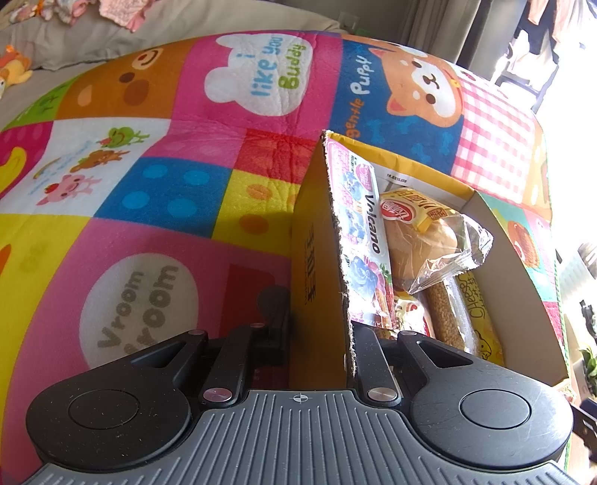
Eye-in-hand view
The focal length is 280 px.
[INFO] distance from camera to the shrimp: not visible
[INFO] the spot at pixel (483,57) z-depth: 53.1 cm
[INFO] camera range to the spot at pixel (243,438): 4.6 cm
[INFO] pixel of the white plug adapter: not in the image
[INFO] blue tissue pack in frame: no
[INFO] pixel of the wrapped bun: (429,238)
